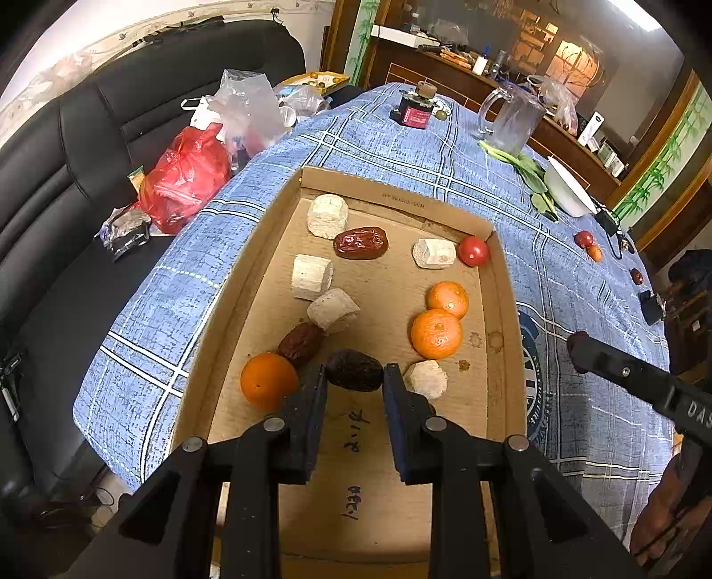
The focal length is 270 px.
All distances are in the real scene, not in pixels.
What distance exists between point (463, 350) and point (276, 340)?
0.144m

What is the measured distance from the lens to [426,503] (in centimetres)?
14.0

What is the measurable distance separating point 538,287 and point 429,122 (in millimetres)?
373

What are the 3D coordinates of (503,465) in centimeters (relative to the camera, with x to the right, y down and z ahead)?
(4.2, 4.7, 5.9)

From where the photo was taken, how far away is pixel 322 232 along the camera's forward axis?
22.4 centimetres

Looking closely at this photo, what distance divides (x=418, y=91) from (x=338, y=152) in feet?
0.665

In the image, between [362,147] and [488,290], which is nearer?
[488,290]

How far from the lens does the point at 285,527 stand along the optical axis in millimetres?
116

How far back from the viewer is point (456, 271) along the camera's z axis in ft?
0.820

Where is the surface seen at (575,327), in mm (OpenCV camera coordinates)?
(278, 34, 261)

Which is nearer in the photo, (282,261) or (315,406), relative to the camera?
(315,406)

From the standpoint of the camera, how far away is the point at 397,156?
0.316 meters

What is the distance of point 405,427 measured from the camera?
0.079 meters

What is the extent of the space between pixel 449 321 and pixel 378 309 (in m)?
0.055

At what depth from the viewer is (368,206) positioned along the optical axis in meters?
0.256

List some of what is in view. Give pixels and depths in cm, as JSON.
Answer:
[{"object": "cardboard tray", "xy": [504, 285], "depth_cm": 21.7}, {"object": "dark date", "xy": [354, 370], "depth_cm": 11.9}]

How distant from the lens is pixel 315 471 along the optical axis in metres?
0.139

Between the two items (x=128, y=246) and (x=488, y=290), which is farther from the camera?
(x=128, y=246)
